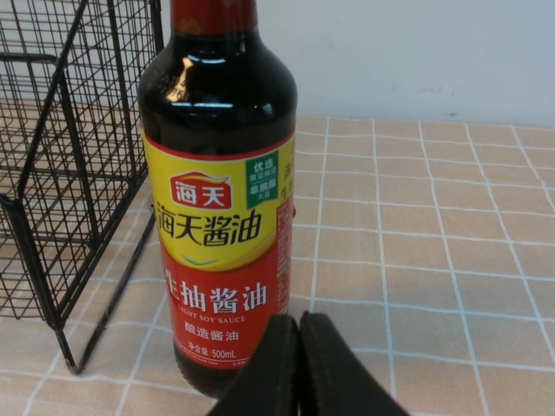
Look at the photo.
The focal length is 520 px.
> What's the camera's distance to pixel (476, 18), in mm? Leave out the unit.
539
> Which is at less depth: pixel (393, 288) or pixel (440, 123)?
pixel (393, 288)
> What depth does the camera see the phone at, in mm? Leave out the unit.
can't see any phone
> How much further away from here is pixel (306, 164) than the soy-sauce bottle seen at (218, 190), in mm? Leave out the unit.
308
